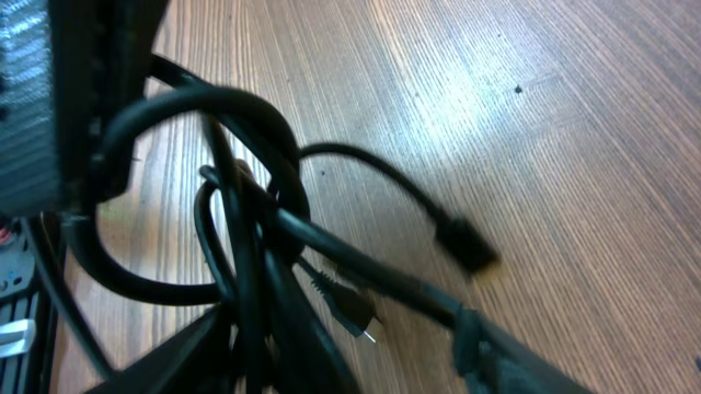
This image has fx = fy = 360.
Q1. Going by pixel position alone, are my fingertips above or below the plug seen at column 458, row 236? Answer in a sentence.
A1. In the image, the fingertips are below the plug seen at column 458, row 236.

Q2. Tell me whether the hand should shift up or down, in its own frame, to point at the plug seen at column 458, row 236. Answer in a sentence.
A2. In the tool frame, pointing straight at the plug seen at column 458, row 236 requires the gripper to move down.

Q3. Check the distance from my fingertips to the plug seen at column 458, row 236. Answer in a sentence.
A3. Distance from the claw tips to the plug seen at column 458, row 236 is estimated at 14.4 cm.

